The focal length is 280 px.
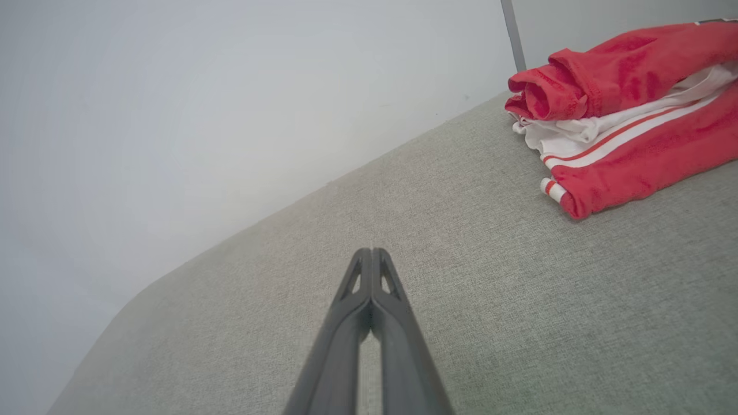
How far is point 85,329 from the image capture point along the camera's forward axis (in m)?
0.819

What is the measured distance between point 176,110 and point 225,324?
45.2 cm

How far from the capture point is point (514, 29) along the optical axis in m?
0.497

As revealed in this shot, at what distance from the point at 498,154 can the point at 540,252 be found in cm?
12.0

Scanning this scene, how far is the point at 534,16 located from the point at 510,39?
0.055 metres

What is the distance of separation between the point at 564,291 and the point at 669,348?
0.047 meters

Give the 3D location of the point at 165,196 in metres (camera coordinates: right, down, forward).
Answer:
(-0.443, -0.023, 0.621)

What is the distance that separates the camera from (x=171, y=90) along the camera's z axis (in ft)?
1.708

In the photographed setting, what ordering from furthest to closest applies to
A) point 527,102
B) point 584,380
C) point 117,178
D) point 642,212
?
point 117,178 > point 527,102 > point 642,212 > point 584,380

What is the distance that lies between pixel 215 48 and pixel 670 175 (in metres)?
0.609

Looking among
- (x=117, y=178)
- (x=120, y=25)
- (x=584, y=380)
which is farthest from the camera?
(x=117, y=178)

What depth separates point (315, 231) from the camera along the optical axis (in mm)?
335

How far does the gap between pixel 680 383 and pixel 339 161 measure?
56.8cm

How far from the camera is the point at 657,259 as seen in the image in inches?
5.63

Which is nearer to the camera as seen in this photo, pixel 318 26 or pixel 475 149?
pixel 475 149

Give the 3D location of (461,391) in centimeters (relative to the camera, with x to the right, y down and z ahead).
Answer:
(5.0, 9.8, 15.0)

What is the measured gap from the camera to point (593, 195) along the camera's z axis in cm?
17.4

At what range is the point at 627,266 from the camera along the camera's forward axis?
0.489 ft

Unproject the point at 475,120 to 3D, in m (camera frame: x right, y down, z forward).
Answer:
(0.131, -0.104, 0.345)

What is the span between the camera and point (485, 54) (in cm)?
51.4

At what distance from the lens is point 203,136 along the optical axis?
572 millimetres

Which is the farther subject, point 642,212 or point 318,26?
point 318,26

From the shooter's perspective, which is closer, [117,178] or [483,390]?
[483,390]
